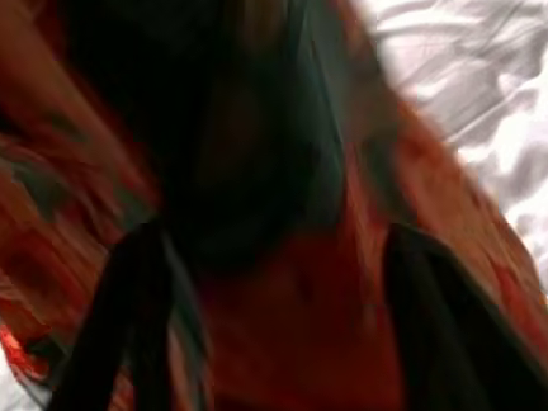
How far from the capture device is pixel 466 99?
68.0 centimetres

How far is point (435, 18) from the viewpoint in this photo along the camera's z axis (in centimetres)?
70.8

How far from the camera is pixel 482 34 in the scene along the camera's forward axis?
699 mm

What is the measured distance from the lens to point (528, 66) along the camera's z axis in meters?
0.686

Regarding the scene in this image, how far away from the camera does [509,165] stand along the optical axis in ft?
2.157

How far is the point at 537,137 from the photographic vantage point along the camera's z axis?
0.662m

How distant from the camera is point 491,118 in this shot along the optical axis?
2.210ft

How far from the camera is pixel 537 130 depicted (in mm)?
665
